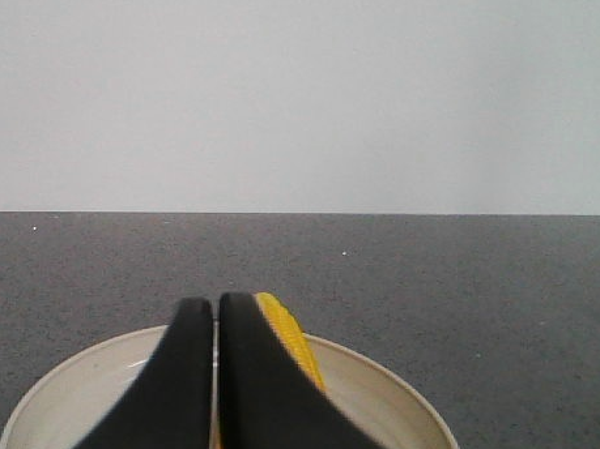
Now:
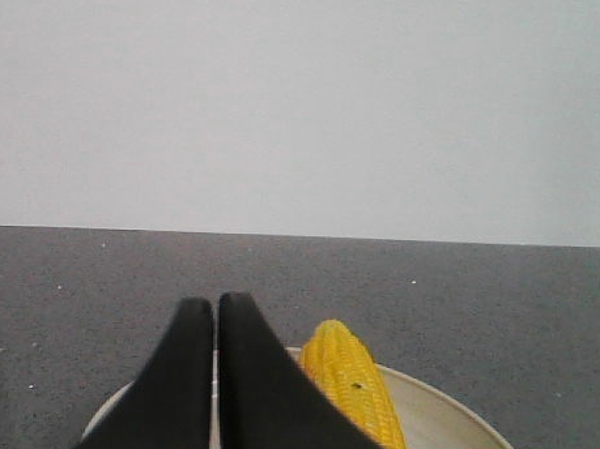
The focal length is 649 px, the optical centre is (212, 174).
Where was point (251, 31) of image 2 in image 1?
[180, 8]
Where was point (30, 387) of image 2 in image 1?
out of view
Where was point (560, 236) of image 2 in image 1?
[481, 205]
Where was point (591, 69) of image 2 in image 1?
[508, 44]
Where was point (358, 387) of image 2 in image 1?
hidden
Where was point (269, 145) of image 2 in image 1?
[202, 123]
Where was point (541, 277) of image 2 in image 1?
[463, 244]
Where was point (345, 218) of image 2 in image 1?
[278, 194]
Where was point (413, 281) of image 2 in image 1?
[343, 252]
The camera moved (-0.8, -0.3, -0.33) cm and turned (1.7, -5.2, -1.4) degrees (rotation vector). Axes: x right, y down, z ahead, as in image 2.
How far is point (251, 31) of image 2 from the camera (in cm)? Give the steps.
Match in image 1: (180, 8)
Lens distortion: small
With the camera's turn undone = (180, 8) rotated by (-1.7, 5.2, 1.4) degrees = (243, 28)
Shift in x = 243 − 251 = -8 px, too small to triangulate
Depth ≈ 63.5 cm
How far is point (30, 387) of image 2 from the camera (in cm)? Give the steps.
Match in image 1: out of view, so can't triangulate
Depth ≈ 40.3 cm
